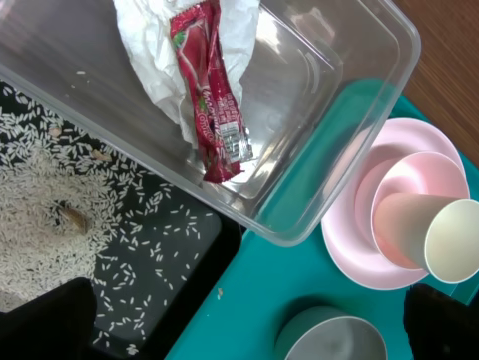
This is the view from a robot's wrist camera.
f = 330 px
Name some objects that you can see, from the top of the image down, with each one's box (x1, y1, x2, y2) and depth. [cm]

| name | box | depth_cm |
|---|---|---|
| white crumpled tissue | [114, 0, 259, 148] | 24.2 |
| red snack wrapper | [170, 1, 250, 183] | 26.7 |
| pink plate | [321, 118, 463, 290] | 35.6 |
| pink bowl | [355, 152, 469, 270] | 35.6 |
| gray cup | [275, 306, 387, 360] | 34.9 |

